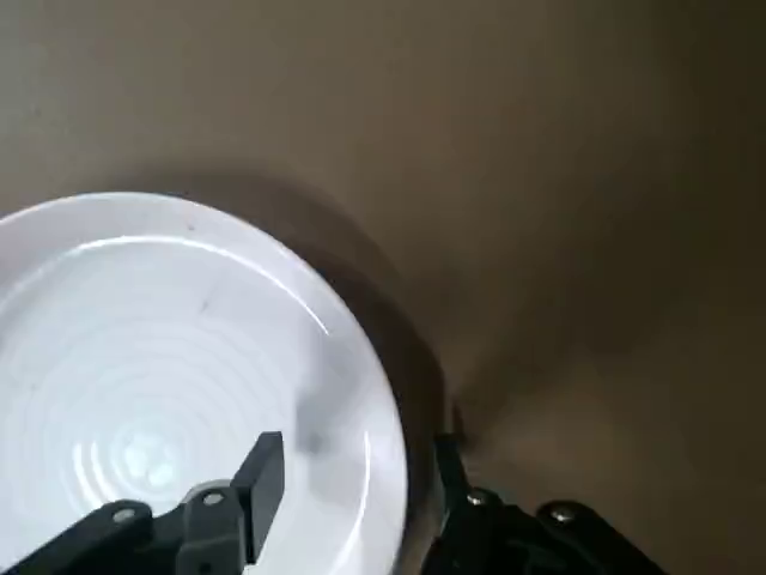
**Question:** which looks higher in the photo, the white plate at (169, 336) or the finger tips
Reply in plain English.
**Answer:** The white plate at (169, 336) is higher in the photo.

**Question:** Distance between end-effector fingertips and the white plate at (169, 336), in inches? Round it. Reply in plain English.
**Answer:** I estimate 3 in.

